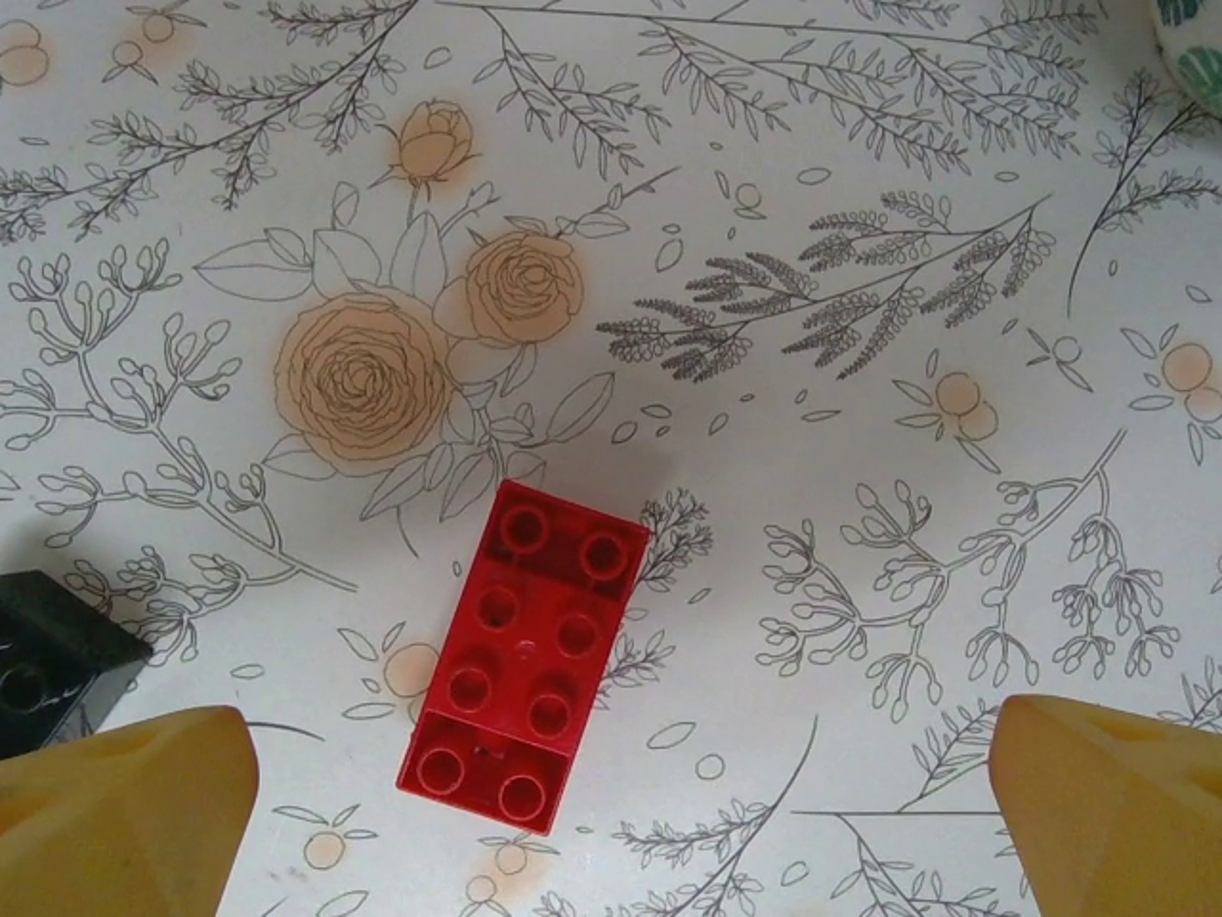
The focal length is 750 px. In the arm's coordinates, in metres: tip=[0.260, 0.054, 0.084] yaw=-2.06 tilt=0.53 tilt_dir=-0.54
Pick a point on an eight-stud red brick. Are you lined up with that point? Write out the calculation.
Eight-stud red brick: at (526, 660)
Going straight down, the gripper lands at: (614, 665)
Gap right in the picture ≈ -0.017 m
Gap up in the picture ≈ 0.001 m
Picture right, in the arm's axes = (cos(yaw), sin(yaw)) = (cos(-2.06), sin(-2.06)) = (-0.470, -0.883)
Picture up, in the arm's axes = (-sin(yaw), cos(yaw)) = (0.883, -0.470)
Move = gap right · picture right + gap up · picture up = -0.017 · (-0.470, -0.883) + 0.001 · (0.883, -0.470) = (0.009, 0.015) m
Target = tip + move = (0.260, 0.054) + (0.009, 0.015) = (0.269, 0.069) m
Length of the move = √(0.009² + 0.015²) = 0.017 m
Lined up (within 0.02 m)? 0.017 < 0.02, so yes
